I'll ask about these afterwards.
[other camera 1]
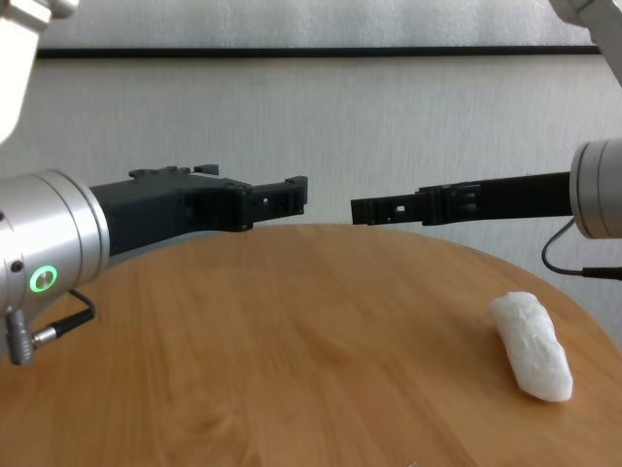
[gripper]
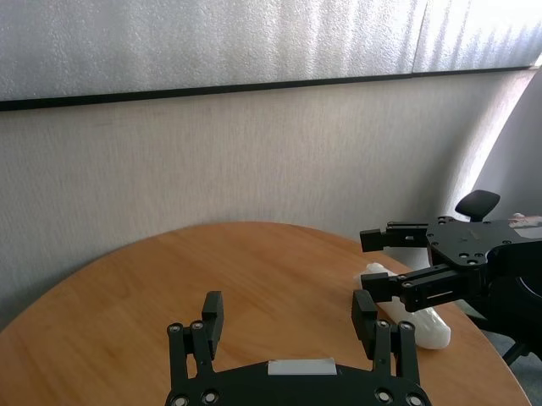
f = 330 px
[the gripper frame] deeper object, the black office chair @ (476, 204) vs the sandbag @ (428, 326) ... The black office chair.
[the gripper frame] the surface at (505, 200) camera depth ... 117.5 cm.
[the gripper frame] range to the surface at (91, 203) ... 50.4 cm.
